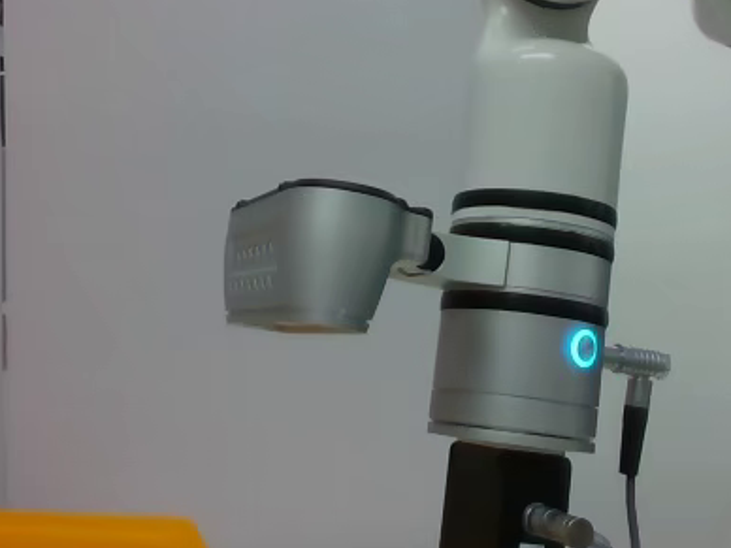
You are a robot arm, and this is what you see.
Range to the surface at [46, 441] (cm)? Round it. I'd estimate 92 centimeters.
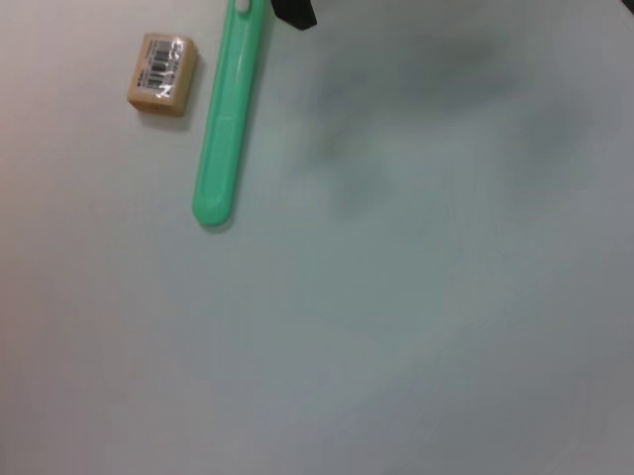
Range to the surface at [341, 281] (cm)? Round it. I'd estimate 24 centimeters.
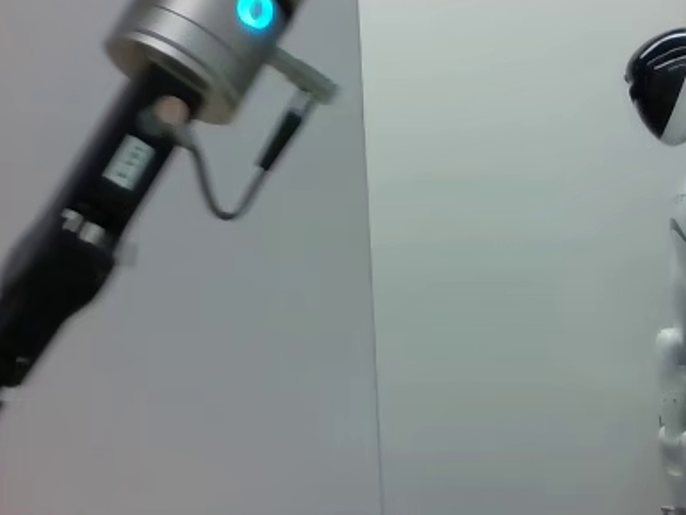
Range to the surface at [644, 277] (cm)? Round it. I'd estimate 266 centimeters.
